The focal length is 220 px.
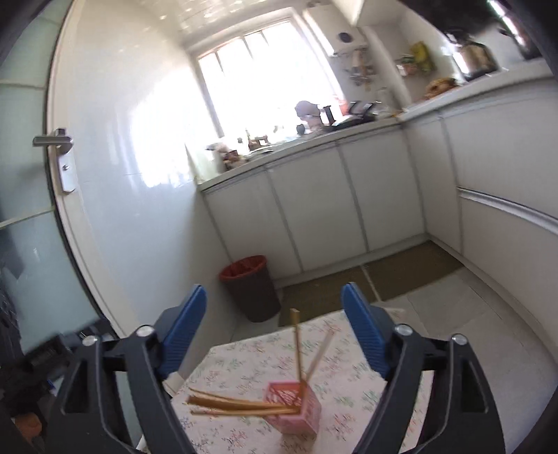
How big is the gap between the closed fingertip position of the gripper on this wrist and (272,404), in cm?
26.7

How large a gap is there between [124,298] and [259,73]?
191.6 cm

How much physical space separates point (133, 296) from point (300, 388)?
1.882 ft

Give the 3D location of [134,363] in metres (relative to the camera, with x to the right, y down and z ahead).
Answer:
(-0.051, 0.047, 0.054)

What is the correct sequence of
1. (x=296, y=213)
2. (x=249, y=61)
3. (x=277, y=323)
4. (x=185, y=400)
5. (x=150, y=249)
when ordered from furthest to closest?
(x=249, y=61), (x=296, y=213), (x=277, y=323), (x=150, y=249), (x=185, y=400)

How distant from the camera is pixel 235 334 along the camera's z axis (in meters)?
1.034

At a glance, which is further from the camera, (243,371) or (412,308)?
(412,308)

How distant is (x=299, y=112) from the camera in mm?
1270

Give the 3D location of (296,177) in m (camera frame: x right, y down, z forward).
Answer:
(0.113, -0.279, 1.105)

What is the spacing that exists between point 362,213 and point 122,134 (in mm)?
1231

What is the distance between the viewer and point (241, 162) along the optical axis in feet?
5.281

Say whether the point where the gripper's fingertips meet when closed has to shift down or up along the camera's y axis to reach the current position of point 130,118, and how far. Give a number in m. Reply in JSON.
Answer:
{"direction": "up", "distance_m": 0.526}

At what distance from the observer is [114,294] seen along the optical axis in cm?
39.0

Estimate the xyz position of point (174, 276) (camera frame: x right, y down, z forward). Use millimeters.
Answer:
(-408, 186, 789)

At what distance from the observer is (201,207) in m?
1.157

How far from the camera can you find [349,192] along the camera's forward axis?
1089 mm

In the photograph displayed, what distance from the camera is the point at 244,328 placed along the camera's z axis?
1.067 m

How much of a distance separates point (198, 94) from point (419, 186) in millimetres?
1818

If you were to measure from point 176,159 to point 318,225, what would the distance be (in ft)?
2.799

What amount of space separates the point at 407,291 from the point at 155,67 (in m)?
1.892

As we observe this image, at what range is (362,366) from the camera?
1.162ft

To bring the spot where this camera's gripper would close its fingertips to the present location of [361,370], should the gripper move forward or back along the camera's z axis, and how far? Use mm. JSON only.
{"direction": "forward", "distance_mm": 217}

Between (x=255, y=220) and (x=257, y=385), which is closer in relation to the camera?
(x=257, y=385)

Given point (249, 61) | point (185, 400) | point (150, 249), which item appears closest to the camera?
point (185, 400)

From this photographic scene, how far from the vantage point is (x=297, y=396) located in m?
0.284

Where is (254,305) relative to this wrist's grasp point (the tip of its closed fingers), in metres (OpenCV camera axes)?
(-0.107, 0.344, 0.922)

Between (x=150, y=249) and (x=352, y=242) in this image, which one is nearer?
(x=150, y=249)
